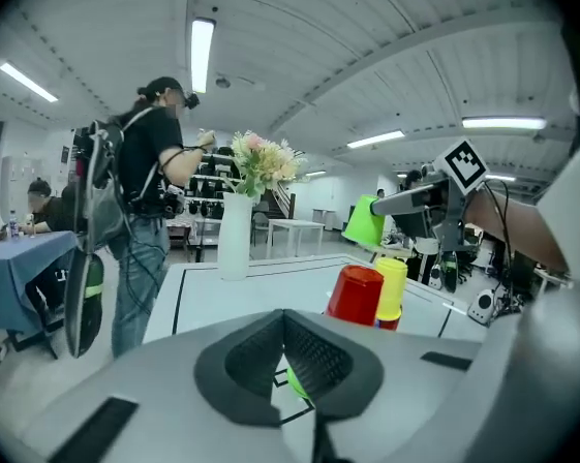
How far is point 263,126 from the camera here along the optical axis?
330.7 centimetres

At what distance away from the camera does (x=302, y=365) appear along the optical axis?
80 millimetres

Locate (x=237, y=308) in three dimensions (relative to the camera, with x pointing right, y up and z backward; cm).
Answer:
(-10.8, -16.1, -29.3)

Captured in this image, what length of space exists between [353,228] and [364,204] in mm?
45

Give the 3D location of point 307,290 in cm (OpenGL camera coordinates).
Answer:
(4.9, -16.1, -40.6)

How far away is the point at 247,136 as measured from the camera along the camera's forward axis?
0.30m

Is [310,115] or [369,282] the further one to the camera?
[310,115]

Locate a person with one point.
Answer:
[150,206]

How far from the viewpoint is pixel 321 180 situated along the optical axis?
17.960 ft

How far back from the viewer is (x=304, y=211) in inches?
234.37

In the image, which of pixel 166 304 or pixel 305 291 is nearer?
pixel 166 304

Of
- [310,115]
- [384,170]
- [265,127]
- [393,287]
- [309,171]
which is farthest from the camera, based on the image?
[309,171]

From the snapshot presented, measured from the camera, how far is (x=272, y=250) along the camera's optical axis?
3377 mm

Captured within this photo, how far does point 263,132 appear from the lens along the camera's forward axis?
340.5 centimetres

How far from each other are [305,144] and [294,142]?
1.112 ft

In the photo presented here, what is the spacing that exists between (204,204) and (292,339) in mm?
3103

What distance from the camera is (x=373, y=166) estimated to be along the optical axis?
4.33m

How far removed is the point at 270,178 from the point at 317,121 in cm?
342.4
